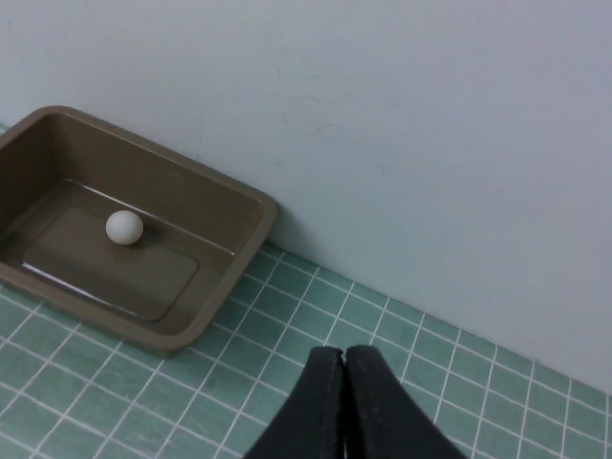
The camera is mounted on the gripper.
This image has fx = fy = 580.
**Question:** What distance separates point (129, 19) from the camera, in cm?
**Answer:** 59.5

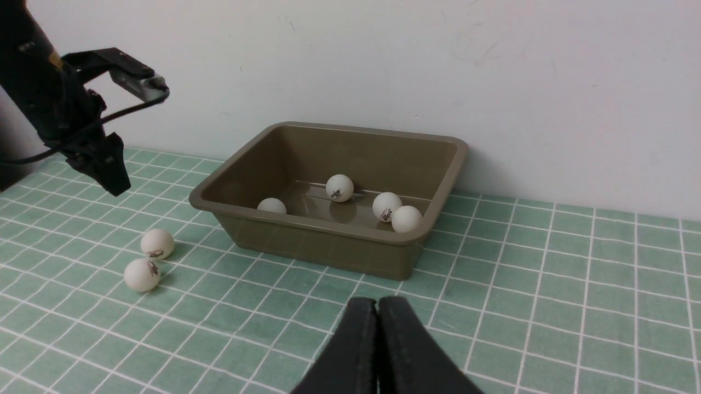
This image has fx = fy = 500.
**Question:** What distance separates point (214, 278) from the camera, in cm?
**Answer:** 62.4

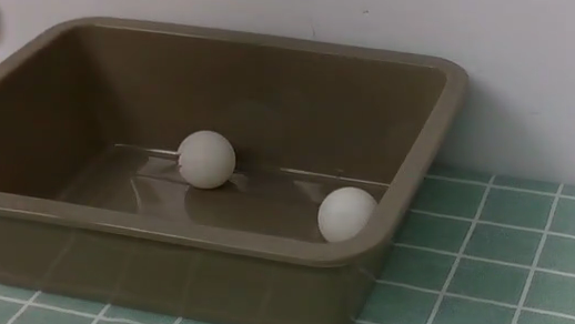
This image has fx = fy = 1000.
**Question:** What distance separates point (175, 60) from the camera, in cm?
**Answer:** 74.1

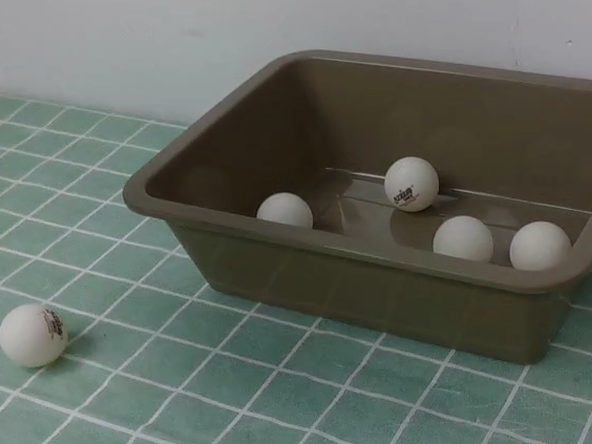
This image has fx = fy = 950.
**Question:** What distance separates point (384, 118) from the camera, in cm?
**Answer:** 73.9

